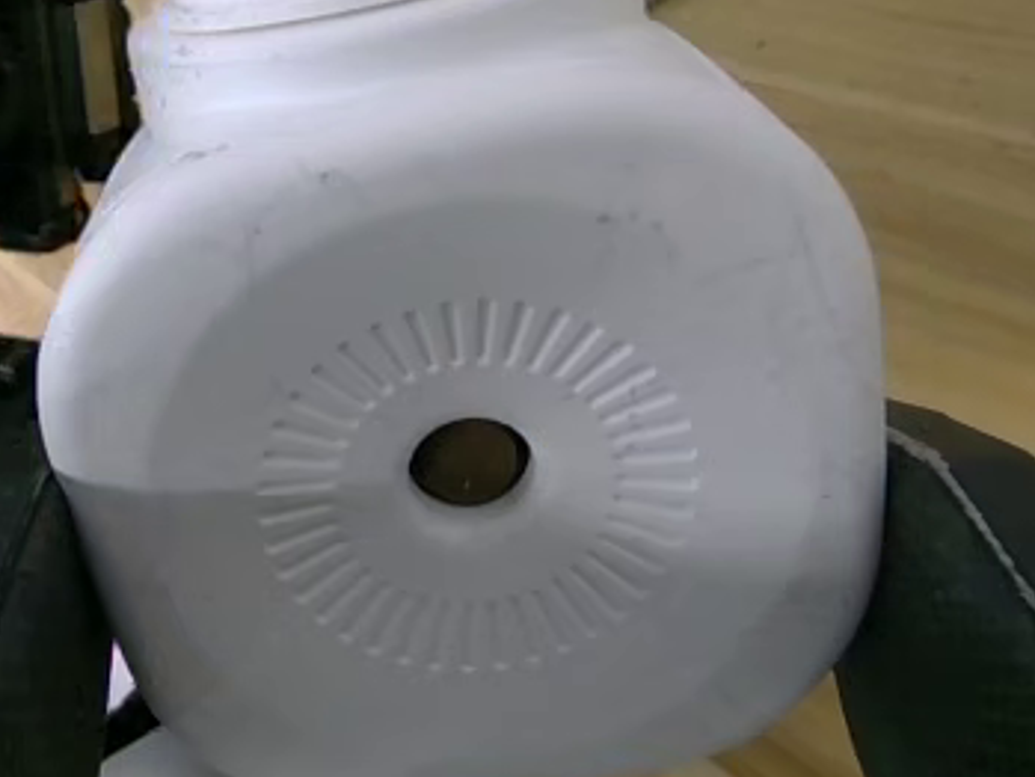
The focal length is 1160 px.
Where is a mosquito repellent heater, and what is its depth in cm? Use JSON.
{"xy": [467, 455], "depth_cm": 8.0}
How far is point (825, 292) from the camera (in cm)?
7.4
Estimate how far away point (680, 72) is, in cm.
7.2
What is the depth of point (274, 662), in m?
0.084
